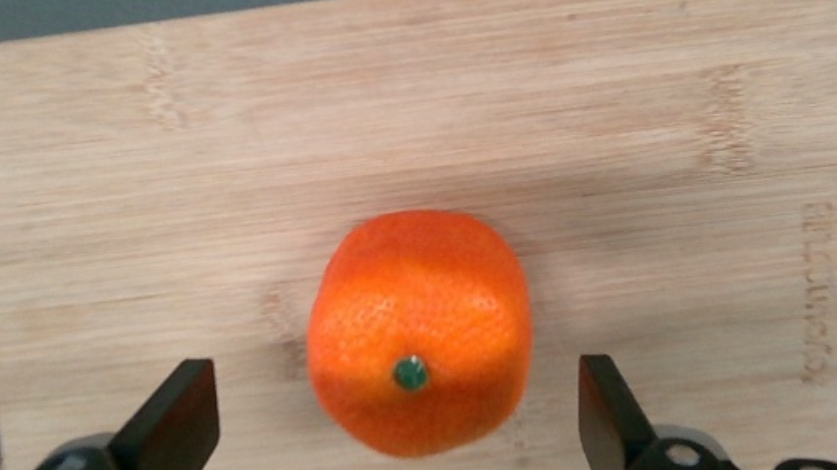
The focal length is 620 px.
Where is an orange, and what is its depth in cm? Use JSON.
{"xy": [419, 339], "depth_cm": 16.2}
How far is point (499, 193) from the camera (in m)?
0.208
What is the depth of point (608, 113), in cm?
20.2
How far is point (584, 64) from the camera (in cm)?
20.0
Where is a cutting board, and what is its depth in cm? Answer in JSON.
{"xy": [667, 127], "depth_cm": 20.3}
